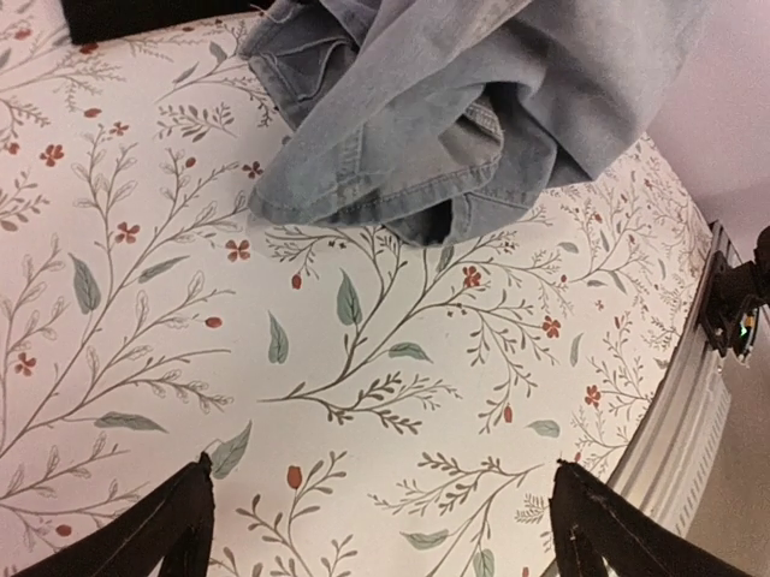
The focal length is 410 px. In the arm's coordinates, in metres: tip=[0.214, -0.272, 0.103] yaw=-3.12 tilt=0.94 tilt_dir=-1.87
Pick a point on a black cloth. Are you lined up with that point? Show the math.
Black cloth: at (94, 21)
Spot straight below the gripper: (299, 472)
Offset right in the picture ~ -0.191 m
Offset up in the picture ~ 0.267 m
Picture right, in the arm's axes = (cos(yaw), sin(yaw)) = (cos(-3.12), sin(-3.12)) = (-1.000, -0.022)
Picture up, in the arm's axes = (-sin(yaw), cos(yaw)) = (0.022, -1.000)
Move = offset right * picture right + offset up * picture up = -0.191 * (-1.000, -0.022) + 0.267 * (0.022, -1.000) = (0.197, -0.263) m
Goal = tip + move = (0.214, -0.272) + (0.197, -0.263) = (0.411, -0.535) m
Length of the move = sqrt(0.197**2 + (-0.263)**2) = 0.329 m
Lined up (within 0.02 m)? 0.329 >= 0.02, so no
